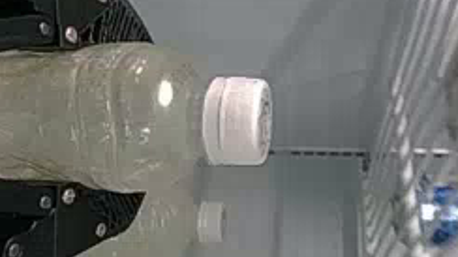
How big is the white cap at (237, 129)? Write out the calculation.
Actual span: about 3.1 cm
Opposite edges: (237, 77), (237, 164)
Span in pixels = 164 - 77 = 87 px
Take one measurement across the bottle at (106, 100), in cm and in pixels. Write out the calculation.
Actual span: about 4.8 cm
Opposite edges: (106, 45), (106, 188)
Span in pixels = 188 - 45 = 143 px
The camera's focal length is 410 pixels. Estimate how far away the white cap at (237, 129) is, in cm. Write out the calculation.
Depth = focal length * actual span / span in pixels = 410 * 3.1 / 87 = 14.6 cm
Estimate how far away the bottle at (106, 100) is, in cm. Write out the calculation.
Depth = focal length * actual span / span in pixels = 410 * 4.8 / 143 = 13.8 cm
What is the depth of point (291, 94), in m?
0.37
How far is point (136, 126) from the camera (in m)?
0.13
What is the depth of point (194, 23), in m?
0.30
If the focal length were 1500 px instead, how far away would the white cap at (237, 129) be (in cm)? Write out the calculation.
Depth = focal length * actual span / span in pixels = 1500 * 3.1 / 87 = 53.4 cm
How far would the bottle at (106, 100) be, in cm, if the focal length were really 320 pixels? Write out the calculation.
Depth = focal length * actual span / span in pixels = 320 * 4.8 / 143 = 10.7 cm
